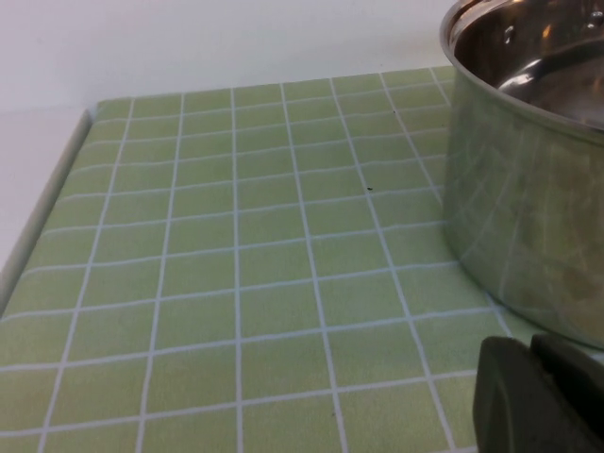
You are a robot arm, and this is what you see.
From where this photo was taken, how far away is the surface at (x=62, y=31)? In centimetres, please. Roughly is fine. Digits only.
52
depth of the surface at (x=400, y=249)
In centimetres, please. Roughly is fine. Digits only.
37
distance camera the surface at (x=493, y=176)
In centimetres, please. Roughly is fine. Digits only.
28
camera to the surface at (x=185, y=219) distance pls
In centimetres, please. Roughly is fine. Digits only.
41
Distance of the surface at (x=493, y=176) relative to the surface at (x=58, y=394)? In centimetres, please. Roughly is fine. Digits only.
25
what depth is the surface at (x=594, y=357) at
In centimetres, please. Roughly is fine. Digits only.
30
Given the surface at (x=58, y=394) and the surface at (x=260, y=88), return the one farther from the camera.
surface at (x=260, y=88)
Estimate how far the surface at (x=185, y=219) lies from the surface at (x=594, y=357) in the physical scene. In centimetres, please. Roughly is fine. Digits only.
27
